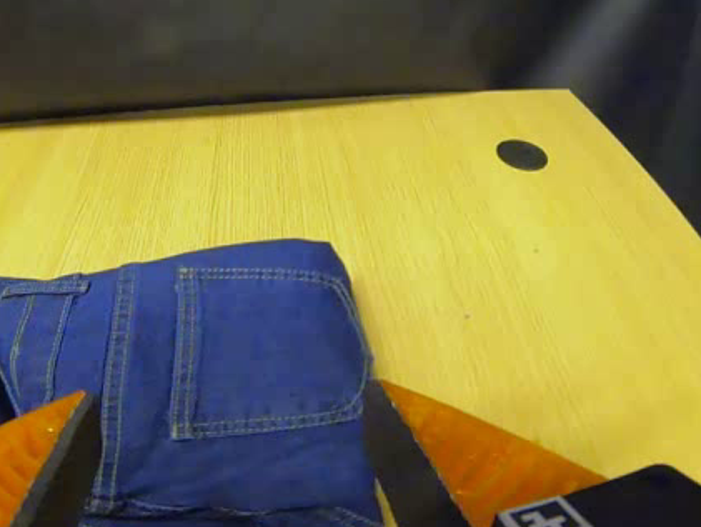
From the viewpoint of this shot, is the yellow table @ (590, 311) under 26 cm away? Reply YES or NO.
NO
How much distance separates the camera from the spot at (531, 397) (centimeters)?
Maybe 33.8 cm.
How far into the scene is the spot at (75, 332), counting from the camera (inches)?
Looks like 11.2 in.
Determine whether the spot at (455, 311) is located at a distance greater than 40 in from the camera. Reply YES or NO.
NO
